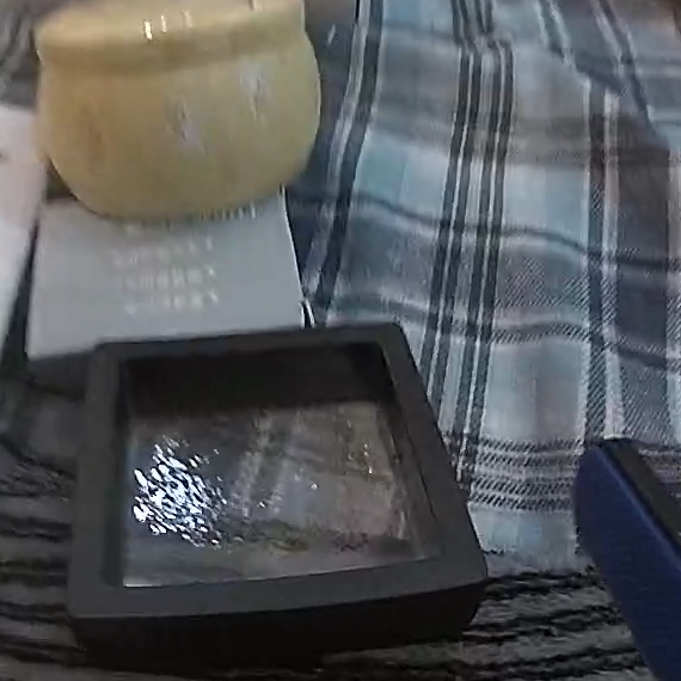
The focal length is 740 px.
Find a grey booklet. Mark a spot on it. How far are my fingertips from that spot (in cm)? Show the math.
Where the fingertips would meet: pixel (278, 436), depth ≈ 12.9 cm
Grey booklet: pixel (155, 280), depth ≈ 16.9 cm
Forward = object depth - fingertip depth = 16.9 - 12.9 = 4.0 cm
Right of the fingertips ≈ -2.8 cm
Down from the fingertips ≈ -2.6 cm
Distance = √(forward² + right² + down²) = √(4.0² + (-2.8)² + (-2.6)²) = 5.5 cm
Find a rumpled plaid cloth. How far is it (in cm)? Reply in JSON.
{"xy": [636, 154], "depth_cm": 19.5}
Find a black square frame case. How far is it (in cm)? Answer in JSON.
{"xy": [263, 489], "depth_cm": 15.6}
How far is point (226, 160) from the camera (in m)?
0.170
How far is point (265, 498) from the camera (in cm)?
15.4
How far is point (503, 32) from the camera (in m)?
0.243
